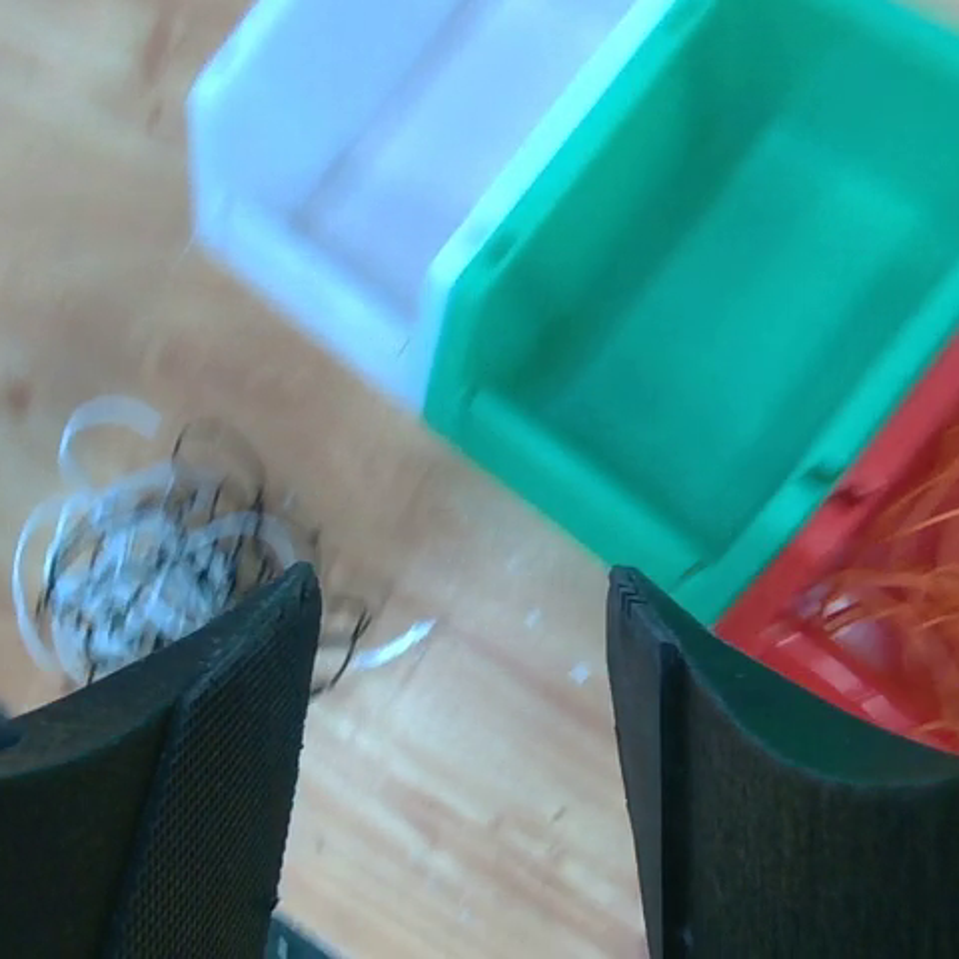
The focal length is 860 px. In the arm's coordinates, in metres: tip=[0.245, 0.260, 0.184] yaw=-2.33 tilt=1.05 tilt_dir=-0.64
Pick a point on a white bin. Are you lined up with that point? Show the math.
White bin: at (386, 114)
Where the gripper would land, going straight down: (585, 605)
Offset right in the picture ≈ -0.079 m
Offset up in the picture ≈ 0.202 m
Picture right, in the arm's axes = (cos(yaw), sin(yaw)) = (cos(-2.33), sin(-2.33)) = (-0.688, -0.725)
Picture up, in the arm's axes = (-sin(yaw), cos(yaw)) = (0.725, -0.688)
Move = offset right × picture right + offset up × picture up = -0.079 × (-0.688, -0.725) + 0.202 × (0.725, -0.688) = (0.201, -0.082) m
Target = tip + move = (0.245, 0.260) + (0.201, -0.082) = (0.446, 0.178) m
Distance to move = √(0.201² + (-0.082)²) = 0.217 m
Lined up (within 0.02 m)? 0.217 ≥ 0.02, so no
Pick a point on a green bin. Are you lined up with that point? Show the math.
Green bin: at (804, 180)
Where the gripper would land, going straight down: (585, 605)
Offset right in the picture ≈ 0.085 m
Offset up in the picture ≈ 0.155 m
Picture right, in the arm's axes = (cos(yaw), sin(yaw)) = (cos(-2.33), sin(-2.33)) = (-0.688, -0.725)
Picture up, in the arm's axes = (-sin(yaw), cos(yaw)) = (0.725, -0.688)
Move = offset right × picture right + offset up × picture up = 0.085 × (-0.688, -0.725) + 0.155 × (0.725, -0.688) = (0.054, -0.168) m
Target = tip + move = (0.245, 0.260) + (0.054, -0.168) = (0.299, 0.092) m
Distance to move = √(0.054² + (-0.168)²) = 0.176 m
Lined up (within 0.02 m)? 0.176 ≥ 0.02, so no
